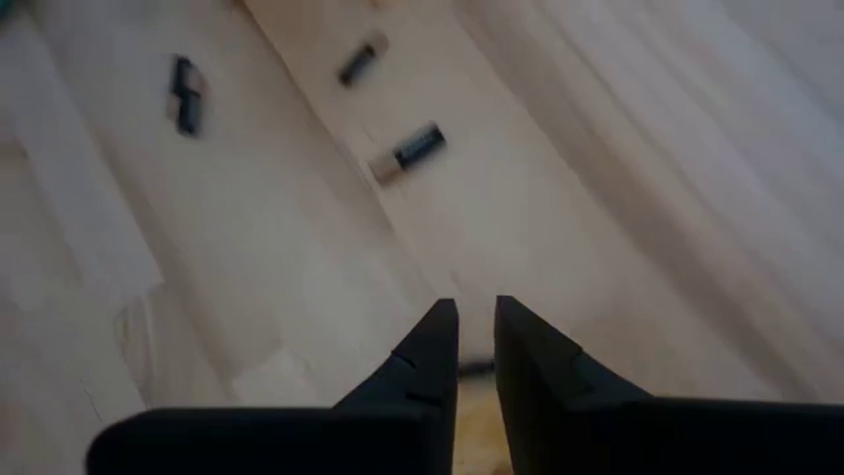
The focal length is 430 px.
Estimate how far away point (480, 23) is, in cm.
28.4
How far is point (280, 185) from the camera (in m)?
0.28
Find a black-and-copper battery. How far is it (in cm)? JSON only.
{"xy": [426, 143], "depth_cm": 26.0}
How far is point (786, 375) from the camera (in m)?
0.23
